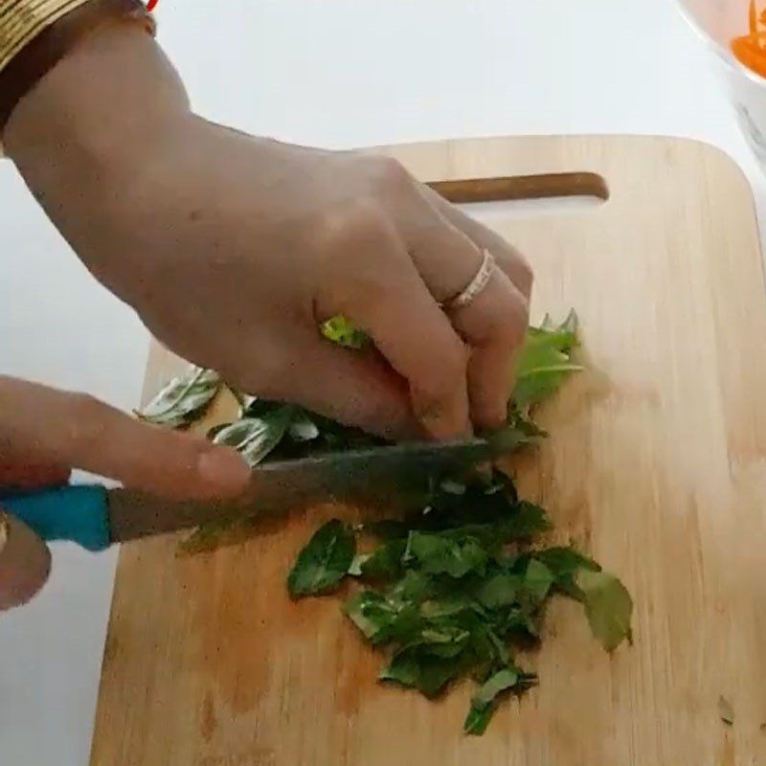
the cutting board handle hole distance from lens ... 0.868 meters
